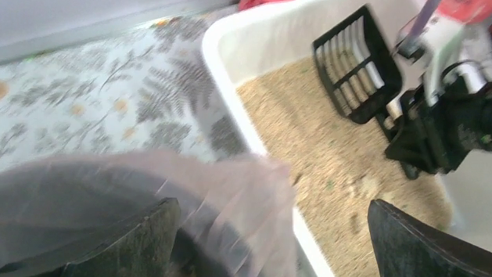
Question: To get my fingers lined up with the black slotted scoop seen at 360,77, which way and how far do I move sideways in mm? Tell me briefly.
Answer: For the black slotted scoop seen at 360,77: 106 millimeters to the right.

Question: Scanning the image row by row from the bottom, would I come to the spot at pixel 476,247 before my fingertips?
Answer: Yes.

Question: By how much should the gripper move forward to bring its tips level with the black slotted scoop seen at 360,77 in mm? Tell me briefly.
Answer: 274 millimeters in the pointing direction.

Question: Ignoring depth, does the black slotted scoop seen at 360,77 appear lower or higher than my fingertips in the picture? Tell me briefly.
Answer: The black slotted scoop seen at 360,77 is higher in the picture.

